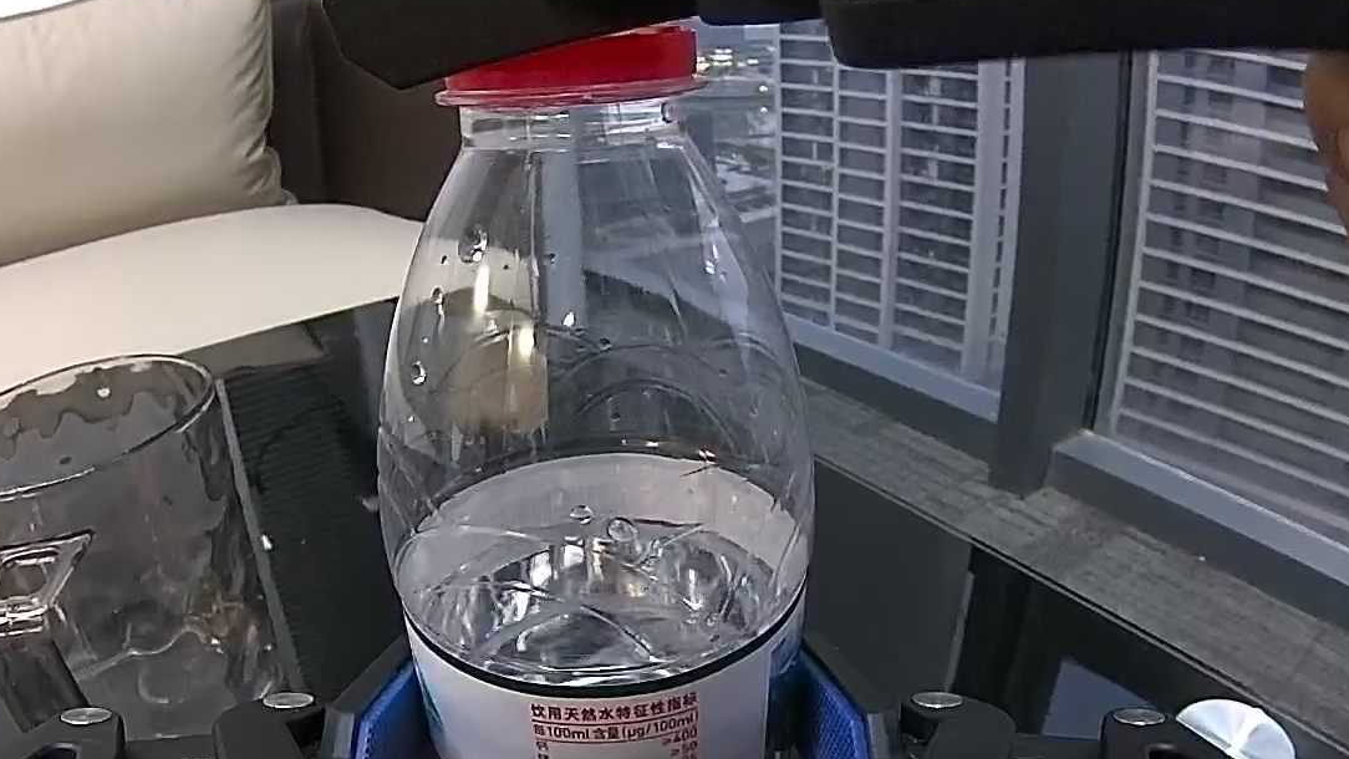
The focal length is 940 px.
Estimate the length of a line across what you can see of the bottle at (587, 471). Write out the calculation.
Actual span ≈ 5.7 cm
Opposite edges: (380, 471), (812, 471)
Apparent span = 812 - 380 = 432 px
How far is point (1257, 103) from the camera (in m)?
0.82
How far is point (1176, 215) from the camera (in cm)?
96.2
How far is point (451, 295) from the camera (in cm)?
11.2
